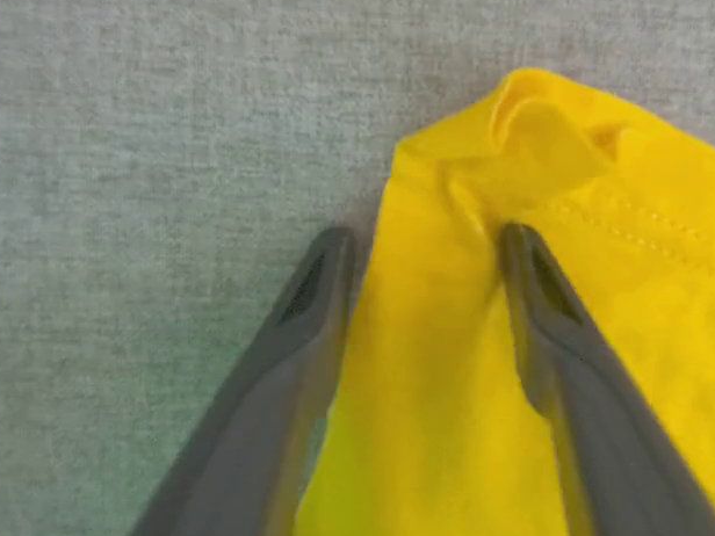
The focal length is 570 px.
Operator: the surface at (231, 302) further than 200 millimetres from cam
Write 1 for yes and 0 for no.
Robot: 0
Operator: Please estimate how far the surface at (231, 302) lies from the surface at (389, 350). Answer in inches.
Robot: around 1.1 inches
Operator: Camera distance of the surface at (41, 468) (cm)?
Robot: around 10.0 centimetres
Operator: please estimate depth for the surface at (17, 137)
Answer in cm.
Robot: around 8.7 centimetres
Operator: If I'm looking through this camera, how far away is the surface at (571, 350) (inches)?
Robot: around 3.0 inches
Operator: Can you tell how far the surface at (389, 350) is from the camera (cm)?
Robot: around 10.0 centimetres
